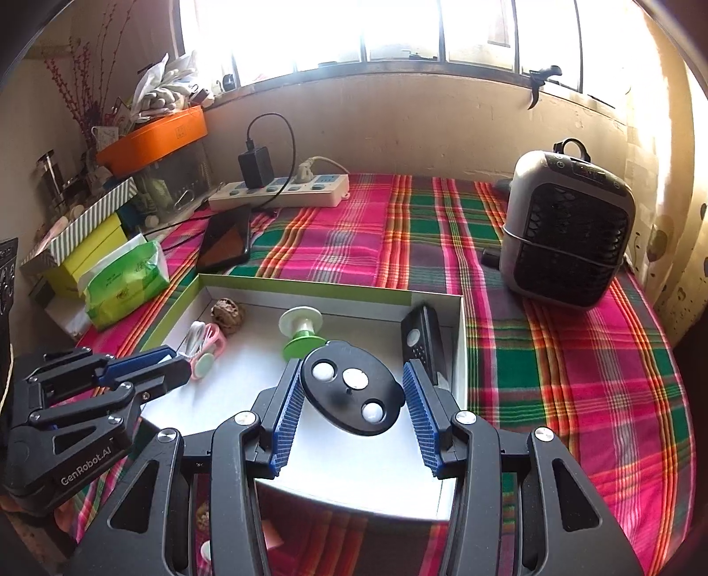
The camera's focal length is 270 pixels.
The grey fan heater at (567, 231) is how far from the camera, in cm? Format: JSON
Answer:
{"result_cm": 15.7}
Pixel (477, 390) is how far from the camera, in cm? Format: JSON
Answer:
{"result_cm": 16.8}
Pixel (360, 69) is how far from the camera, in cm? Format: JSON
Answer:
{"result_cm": 36.1}
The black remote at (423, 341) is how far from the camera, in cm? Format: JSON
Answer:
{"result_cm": 16.9}
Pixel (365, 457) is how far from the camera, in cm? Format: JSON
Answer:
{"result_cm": 14.5}
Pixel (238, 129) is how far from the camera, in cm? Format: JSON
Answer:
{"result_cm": 47.6}
